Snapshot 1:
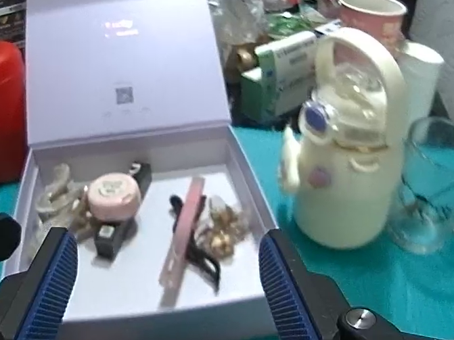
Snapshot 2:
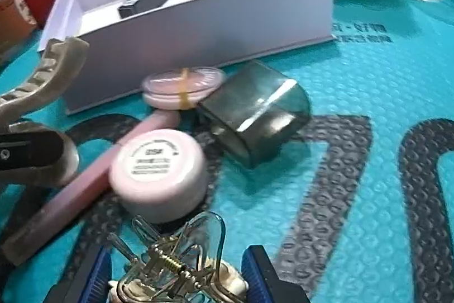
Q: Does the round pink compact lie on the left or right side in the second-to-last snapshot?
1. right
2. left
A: 2
